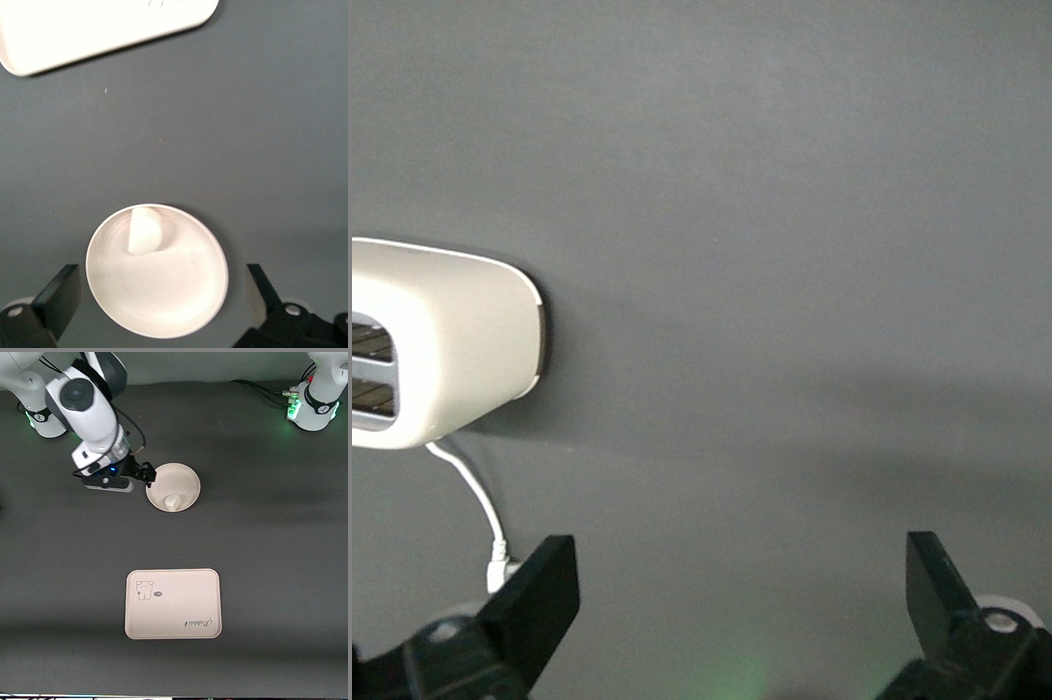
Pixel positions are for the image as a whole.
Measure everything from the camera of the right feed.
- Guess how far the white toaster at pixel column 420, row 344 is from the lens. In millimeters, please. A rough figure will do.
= 387
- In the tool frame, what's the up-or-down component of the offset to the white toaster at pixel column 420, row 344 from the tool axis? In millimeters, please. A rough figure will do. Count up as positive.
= +50
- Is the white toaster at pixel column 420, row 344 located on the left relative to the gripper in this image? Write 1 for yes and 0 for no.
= 1
